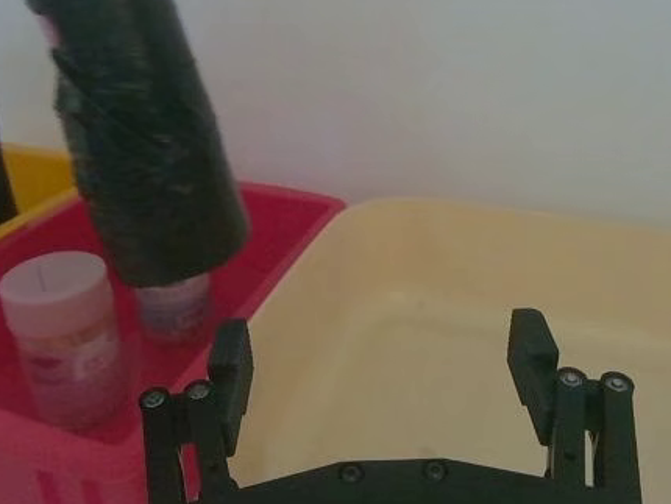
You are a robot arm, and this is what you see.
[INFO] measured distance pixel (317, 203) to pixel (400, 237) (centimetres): 6.0
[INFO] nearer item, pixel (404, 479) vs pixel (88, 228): pixel (404, 479)
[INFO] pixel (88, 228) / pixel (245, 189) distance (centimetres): 10.8
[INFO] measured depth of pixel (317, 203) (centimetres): 41.0
